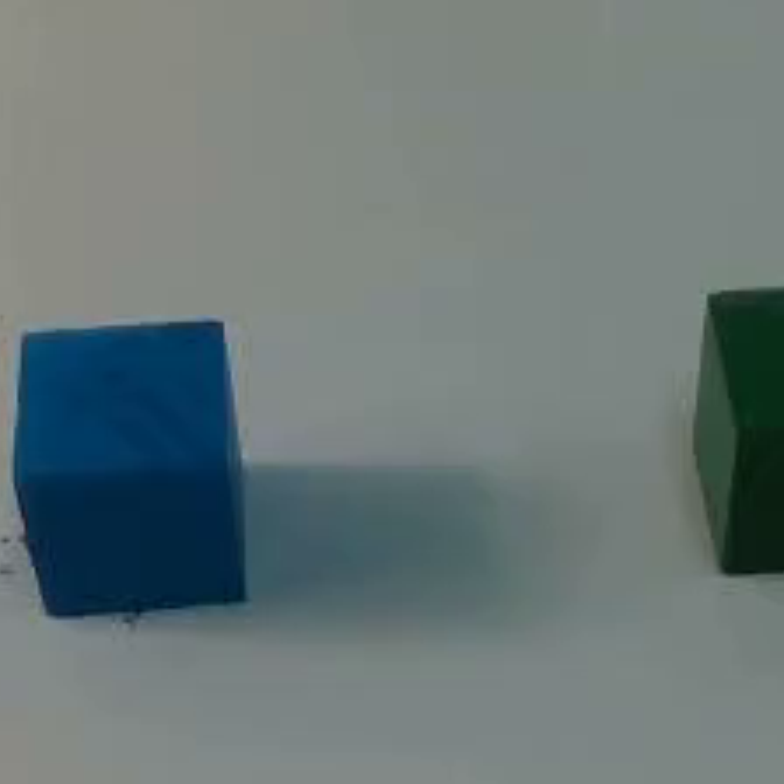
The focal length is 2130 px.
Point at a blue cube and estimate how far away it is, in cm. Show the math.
Pixel: (131, 470)
Edge pixels: (119, 328), (136, 615)
Size in pixels = √((136 - 119)² + (615 - 328)²) = 288 px
Real size ≈ 6.9 cm
Depth = focal length · real size / size in pixels = 2130 · 6.9 / 288 = 51.0 cm
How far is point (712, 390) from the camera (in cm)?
51.4
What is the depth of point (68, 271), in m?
0.606
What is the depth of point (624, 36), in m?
0.672
